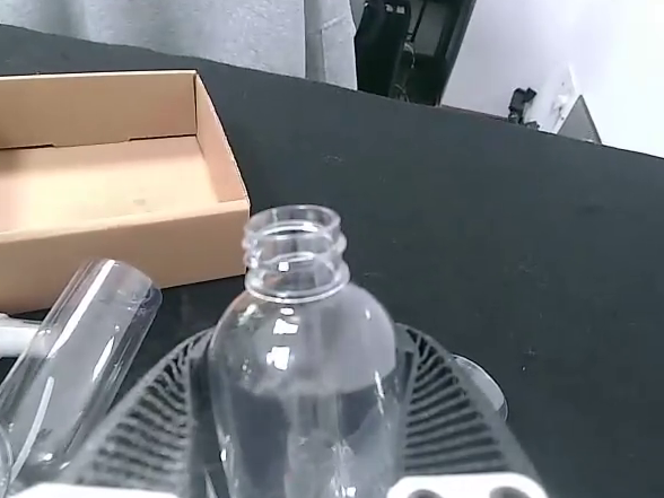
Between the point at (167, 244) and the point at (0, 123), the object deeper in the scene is the point at (0, 123).
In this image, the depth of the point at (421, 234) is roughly 33.3cm.
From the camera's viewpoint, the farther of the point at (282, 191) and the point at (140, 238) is the point at (282, 191).
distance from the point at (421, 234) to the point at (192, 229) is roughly 14.7cm
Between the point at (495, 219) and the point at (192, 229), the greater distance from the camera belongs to the point at (495, 219).
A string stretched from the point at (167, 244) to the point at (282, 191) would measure 10.4cm.
